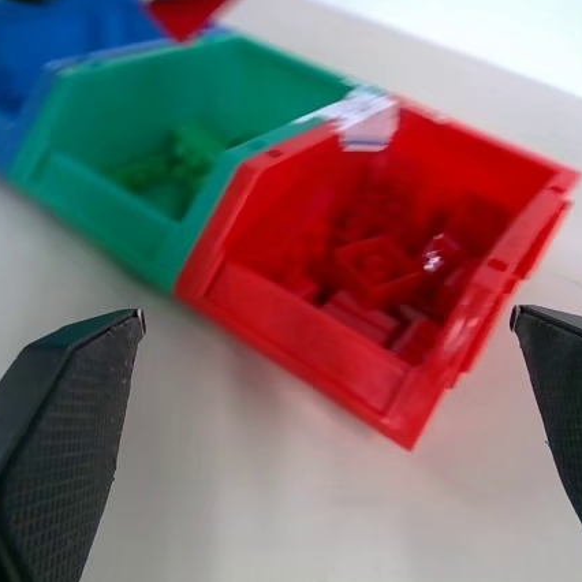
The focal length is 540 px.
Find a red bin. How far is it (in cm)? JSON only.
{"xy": [369, 269], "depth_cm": 26.2}
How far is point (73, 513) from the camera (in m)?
0.071
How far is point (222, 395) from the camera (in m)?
0.232
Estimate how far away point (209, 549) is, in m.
0.184
